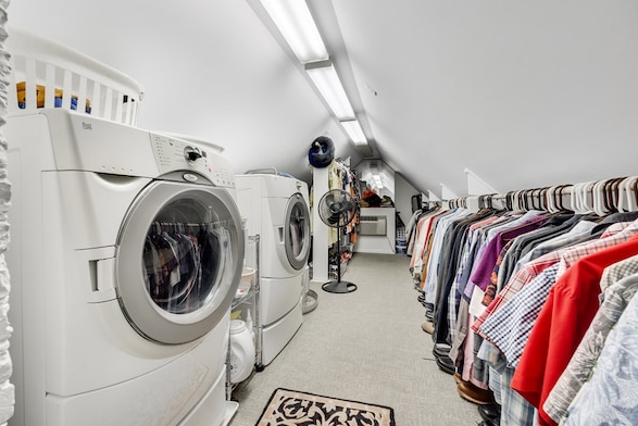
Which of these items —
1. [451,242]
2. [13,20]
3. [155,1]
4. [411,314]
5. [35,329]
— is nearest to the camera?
[35,329]

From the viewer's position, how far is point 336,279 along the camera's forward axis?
154 inches

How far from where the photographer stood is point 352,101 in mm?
3283

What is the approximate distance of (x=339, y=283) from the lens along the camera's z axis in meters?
3.60

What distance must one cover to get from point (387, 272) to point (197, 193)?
389 centimetres

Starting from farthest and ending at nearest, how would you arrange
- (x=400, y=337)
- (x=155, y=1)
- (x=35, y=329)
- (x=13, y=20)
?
(x=400, y=337)
(x=155, y=1)
(x=13, y=20)
(x=35, y=329)

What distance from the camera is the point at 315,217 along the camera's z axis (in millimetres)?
3823

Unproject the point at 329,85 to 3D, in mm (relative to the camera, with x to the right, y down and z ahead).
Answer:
(92, -1146, 2508)

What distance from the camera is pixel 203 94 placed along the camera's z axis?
1.70 m

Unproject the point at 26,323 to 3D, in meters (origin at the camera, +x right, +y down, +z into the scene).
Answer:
(-0.77, 0.29, 0.71)

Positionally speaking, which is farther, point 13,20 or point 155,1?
point 155,1

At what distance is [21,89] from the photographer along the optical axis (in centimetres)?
77

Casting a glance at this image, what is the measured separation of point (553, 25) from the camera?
76cm

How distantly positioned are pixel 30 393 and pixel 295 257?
153 centimetres

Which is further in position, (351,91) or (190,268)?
(351,91)

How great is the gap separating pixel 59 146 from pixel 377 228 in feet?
18.8

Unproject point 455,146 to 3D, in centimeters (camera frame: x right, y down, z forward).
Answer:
(97, -48, 202)

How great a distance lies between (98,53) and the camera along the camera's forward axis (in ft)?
3.69

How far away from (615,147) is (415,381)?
151 centimetres

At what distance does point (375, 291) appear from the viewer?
3.47 metres

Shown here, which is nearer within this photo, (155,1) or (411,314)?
(155,1)

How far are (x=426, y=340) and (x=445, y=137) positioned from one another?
156 centimetres

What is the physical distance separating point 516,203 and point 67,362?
2.05 metres
